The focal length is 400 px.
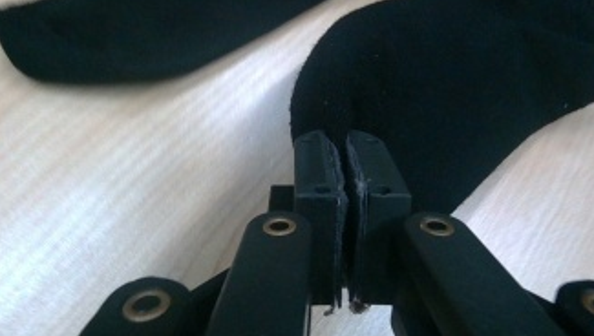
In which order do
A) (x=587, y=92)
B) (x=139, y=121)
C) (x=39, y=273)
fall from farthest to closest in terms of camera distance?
(x=587, y=92)
(x=139, y=121)
(x=39, y=273)

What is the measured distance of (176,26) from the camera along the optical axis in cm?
16.8

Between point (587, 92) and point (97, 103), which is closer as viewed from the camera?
point (97, 103)

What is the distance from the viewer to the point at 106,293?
128 millimetres

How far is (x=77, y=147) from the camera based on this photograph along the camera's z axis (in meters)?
0.15

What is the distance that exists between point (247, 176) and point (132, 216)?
4.3 centimetres

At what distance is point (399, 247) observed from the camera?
7.7 centimetres

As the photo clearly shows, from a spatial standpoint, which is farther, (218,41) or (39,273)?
(218,41)

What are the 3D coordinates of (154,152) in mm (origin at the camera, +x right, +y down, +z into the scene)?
(-54, -6, 149)

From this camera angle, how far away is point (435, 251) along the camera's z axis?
0.07m

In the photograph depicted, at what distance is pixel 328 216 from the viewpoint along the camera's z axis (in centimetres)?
8.1

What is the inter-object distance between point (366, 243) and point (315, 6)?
0.472 ft

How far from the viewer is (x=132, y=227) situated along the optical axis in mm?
137

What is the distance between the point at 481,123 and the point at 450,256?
116 mm

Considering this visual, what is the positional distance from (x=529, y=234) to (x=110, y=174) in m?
0.16

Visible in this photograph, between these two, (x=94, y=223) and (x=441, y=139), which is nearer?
(x=94, y=223)

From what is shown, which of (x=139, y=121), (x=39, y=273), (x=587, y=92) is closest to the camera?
(x=39, y=273)

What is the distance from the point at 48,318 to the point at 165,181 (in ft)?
0.18

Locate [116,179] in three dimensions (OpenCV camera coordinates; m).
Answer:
(-0.065, 0.004, 0.143)

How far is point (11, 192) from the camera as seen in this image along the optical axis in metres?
0.14

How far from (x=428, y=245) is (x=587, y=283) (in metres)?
0.02

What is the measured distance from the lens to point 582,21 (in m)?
0.19

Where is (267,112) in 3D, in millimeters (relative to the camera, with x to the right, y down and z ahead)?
(-12, -23, 163)
